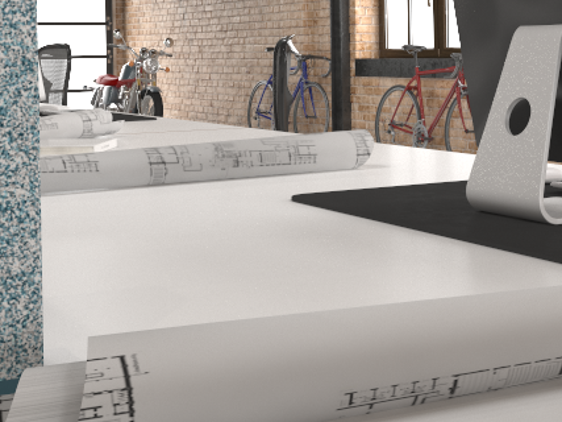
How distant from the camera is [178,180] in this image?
2253 millimetres

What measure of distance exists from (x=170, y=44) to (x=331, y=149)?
37.1ft

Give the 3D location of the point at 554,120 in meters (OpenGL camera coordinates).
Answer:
(0.41, 0.14, -1.75)

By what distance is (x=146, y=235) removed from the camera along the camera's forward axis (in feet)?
5.39

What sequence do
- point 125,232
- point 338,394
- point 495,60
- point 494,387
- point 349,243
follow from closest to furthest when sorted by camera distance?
1. point 338,394
2. point 494,387
3. point 349,243
4. point 125,232
5. point 495,60

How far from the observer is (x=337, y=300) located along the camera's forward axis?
1.21 meters

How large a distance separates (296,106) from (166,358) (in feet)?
36.0

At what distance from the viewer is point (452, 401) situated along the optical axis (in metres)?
0.87

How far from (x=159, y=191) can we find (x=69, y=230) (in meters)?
0.45

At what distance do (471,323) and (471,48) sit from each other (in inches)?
42.9

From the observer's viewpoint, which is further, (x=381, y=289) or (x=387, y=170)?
(x=387, y=170)

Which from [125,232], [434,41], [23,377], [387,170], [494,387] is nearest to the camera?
[23,377]

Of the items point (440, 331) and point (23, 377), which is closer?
point (23, 377)

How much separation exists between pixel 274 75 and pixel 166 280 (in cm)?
385

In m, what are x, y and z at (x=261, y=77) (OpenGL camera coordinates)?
(-0.22, 1.47, -12.82)

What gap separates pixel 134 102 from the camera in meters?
13.3

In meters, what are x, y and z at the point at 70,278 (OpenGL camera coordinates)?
(-0.24, -0.08, -1.34)

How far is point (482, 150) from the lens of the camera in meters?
1.75

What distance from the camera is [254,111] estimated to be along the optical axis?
1305cm

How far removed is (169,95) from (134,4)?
68.2 inches

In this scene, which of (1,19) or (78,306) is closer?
(1,19)

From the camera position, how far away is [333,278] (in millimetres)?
1321

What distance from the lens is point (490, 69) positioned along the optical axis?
6.07ft
